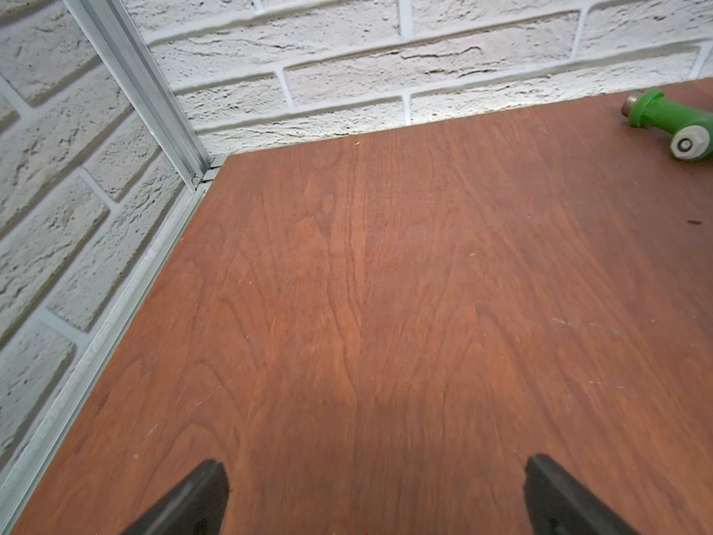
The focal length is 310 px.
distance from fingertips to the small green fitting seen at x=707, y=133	320 mm.
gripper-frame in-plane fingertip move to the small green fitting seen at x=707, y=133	Right 243 mm, up 79 mm.
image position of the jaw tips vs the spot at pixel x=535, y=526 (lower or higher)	Higher.
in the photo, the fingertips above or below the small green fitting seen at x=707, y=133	Below.
